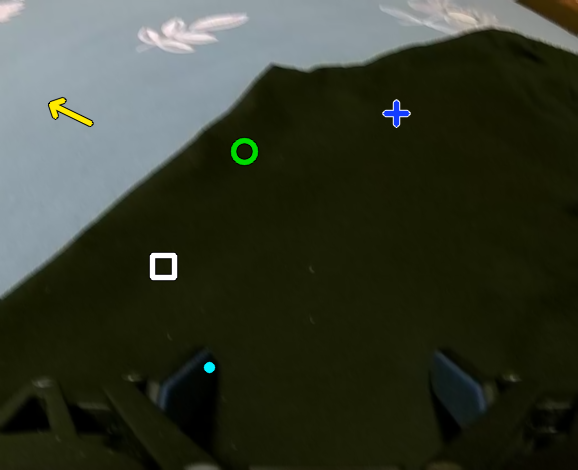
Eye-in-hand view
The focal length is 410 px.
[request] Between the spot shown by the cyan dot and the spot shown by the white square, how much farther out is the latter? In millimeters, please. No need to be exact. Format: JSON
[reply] {"result_mm": 40}
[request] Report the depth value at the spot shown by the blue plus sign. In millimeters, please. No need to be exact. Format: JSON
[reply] {"result_mm": 266}
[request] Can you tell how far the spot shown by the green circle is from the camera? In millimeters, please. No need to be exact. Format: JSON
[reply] {"result_mm": 226}
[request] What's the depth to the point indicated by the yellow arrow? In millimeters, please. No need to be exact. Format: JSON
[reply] {"result_mm": 268}
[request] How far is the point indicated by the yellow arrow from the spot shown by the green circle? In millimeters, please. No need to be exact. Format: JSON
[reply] {"result_mm": 174}
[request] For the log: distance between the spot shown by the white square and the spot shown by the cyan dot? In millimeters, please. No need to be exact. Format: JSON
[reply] {"result_mm": 58}
